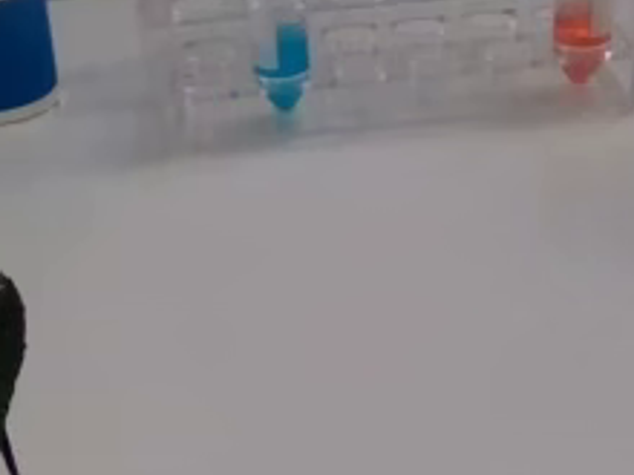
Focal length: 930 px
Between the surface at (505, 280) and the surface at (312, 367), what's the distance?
around 8.9 centimetres

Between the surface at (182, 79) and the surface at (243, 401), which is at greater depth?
the surface at (182, 79)

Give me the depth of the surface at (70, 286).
around 38.6 centimetres

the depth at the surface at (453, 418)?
around 30.9 centimetres

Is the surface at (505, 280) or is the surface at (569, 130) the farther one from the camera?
the surface at (569, 130)

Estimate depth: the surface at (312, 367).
around 33.4 centimetres

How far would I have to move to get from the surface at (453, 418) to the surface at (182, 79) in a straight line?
around 23.2 centimetres

